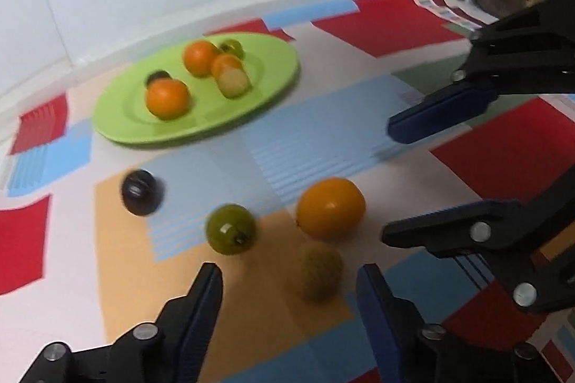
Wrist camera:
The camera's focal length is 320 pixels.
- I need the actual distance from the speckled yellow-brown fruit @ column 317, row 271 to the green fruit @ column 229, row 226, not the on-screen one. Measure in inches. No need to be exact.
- 2 in
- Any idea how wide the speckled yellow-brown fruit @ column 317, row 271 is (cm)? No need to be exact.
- 2 cm
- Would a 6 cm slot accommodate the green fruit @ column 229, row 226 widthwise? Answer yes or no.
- yes
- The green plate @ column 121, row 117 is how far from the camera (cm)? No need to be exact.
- 28 cm
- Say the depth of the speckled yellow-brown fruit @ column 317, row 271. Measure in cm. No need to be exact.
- 14 cm
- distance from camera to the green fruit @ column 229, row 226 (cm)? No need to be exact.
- 16 cm
